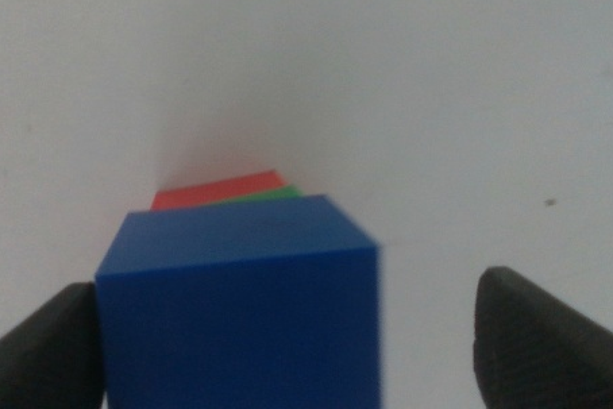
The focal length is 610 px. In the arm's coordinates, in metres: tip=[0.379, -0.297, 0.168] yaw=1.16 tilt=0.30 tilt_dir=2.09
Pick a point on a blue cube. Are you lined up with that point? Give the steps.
Blue cube: pixel (242, 308)
Where the gripper would land: (288, 313)
Offset right in the picture ≈ -0.010 m
Offset up in the picture ≈ 0.002 m
Picture right, in the arm's axes = (cos(yaw), sin(yaw)) = (cos(1.16), sin(1.16)) = (0.399, 0.917)
Picture up, in the arm's axes = (-sin(yaw), cos(yaw)) = (-0.917, 0.399)
Move = offset right × picture right + offset up × picture up = -0.010 × (0.399, 0.917) + 0.002 × (-0.917, 0.399) = (-0.006, -0.008) m
Goal = tip + move = (0.379, -0.297) + (-0.006, -0.008) = (0.373, -0.305) m
Distance to move = √((-0.006)² + (-0.008)²) = 0.010 m
Lined up (within 0.02 m)? 0.010 < 0.02, so yes
